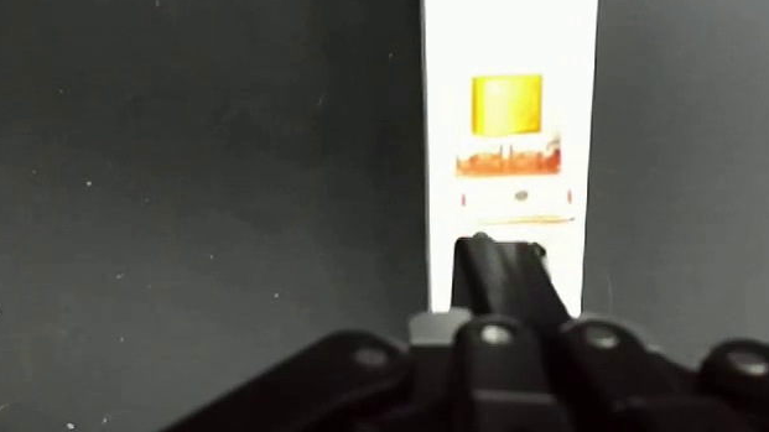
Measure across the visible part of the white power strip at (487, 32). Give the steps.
Real size: about 4.9 cm
Endpoints: (422, 32), (595, 32)
Size in the image = 595 - 422 = 173 px
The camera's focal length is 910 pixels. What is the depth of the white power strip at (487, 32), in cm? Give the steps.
Depth = focal length * real size / size in the image = 910 * 4.9 / 173 = 25.8 cm
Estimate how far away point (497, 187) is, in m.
0.282
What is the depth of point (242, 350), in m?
0.366
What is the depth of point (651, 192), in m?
0.327
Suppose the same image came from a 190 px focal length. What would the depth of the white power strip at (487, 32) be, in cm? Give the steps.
Depth = focal length * real size / size in the image = 190 * 4.9 / 173 = 5.4 cm
